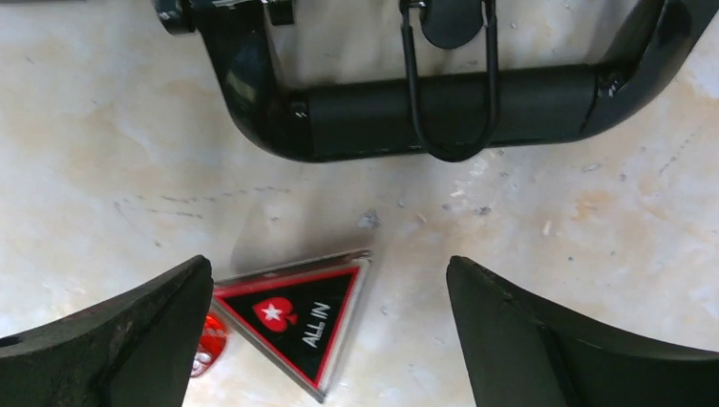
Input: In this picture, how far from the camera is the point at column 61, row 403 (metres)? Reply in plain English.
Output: The distance from the camera to the point at column 61, row 403 comes out to 0.065 metres.
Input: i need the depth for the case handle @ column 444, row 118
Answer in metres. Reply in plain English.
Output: The depth at the case handle @ column 444, row 118 is 0.129 metres.
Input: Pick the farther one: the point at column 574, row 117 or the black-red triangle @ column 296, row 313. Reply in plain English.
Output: Given the point at column 574, row 117 and the black-red triangle @ column 296, row 313, the farther one from the lens is the black-red triangle @ column 296, row 313.
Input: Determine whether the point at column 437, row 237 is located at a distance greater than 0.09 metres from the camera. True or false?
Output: True.
